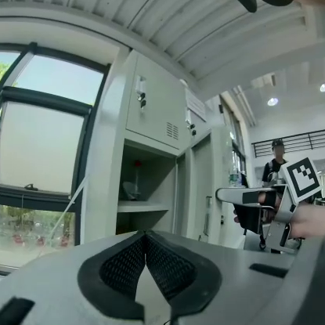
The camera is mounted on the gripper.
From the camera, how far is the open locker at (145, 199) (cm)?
61.9 centimetres.
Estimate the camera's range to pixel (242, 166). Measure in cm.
457.0 centimetres.
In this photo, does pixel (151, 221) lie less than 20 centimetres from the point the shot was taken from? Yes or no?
No.
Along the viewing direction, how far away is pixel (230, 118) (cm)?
450.4 centimetres.
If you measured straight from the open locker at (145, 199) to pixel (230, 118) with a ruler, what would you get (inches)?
205.1 inches.
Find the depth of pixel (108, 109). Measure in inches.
19.0 inches.
